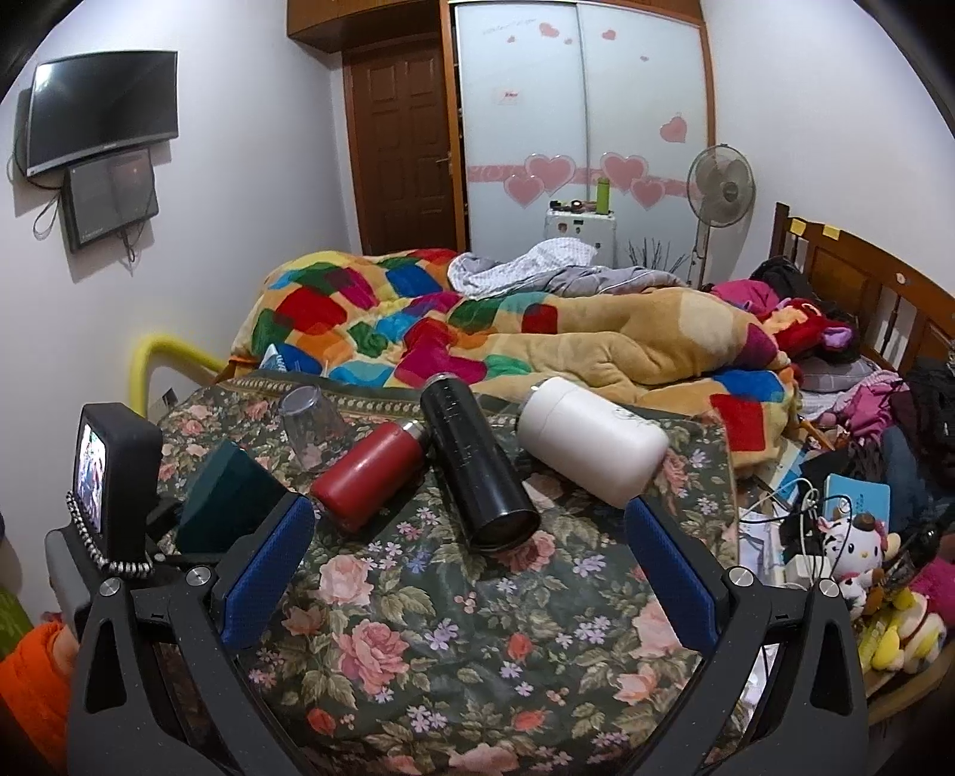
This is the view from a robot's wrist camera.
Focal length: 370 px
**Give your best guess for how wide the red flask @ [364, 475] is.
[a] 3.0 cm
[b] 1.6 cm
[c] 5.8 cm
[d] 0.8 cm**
[c]

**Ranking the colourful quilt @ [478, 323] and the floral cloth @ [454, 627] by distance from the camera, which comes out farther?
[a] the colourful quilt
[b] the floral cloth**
[a]

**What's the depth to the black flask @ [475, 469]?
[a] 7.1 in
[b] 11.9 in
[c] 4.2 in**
[b]

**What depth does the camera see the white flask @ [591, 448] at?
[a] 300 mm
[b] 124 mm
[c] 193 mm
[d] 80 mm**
[a]

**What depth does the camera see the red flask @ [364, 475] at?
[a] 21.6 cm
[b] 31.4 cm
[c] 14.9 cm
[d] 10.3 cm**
[b]

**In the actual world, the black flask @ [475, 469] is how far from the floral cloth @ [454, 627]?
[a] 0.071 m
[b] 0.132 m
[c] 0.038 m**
[b]

